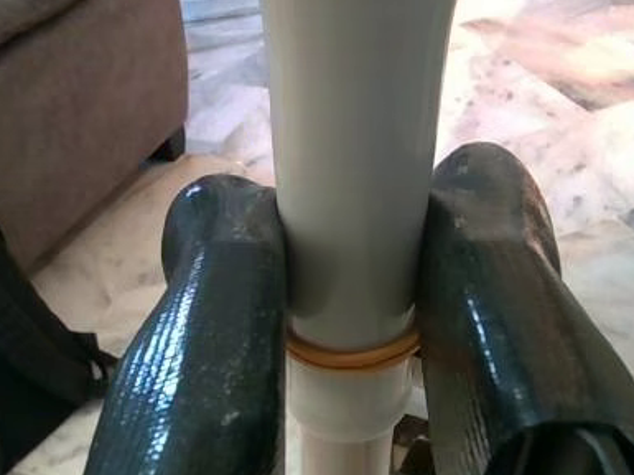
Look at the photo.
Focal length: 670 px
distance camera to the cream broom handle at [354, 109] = 7.2 centimetres.
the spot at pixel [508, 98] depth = 156.0 centimetres.
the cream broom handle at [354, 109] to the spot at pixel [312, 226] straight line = 1.8 centimetres.
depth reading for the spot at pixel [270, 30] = 7.1 centimetres.
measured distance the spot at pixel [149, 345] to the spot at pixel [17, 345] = 98.5 centimetres.
